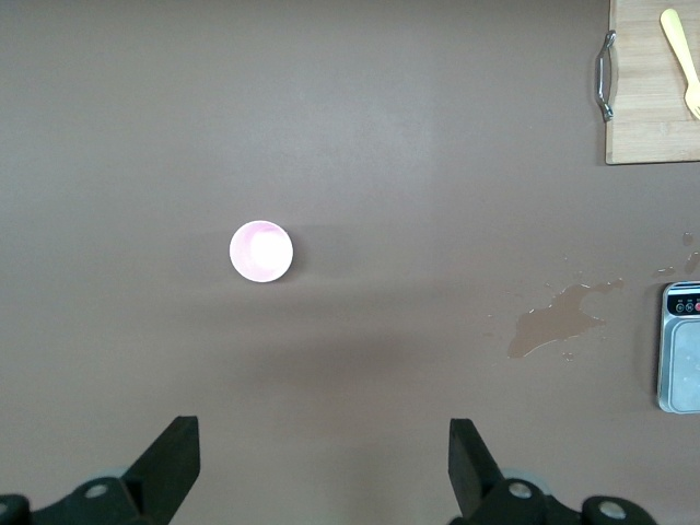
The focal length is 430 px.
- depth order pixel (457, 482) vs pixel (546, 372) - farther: pixel (546, 372)
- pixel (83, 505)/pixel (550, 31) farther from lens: pixel (550, 31)
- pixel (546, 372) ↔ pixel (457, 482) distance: 0.58 m
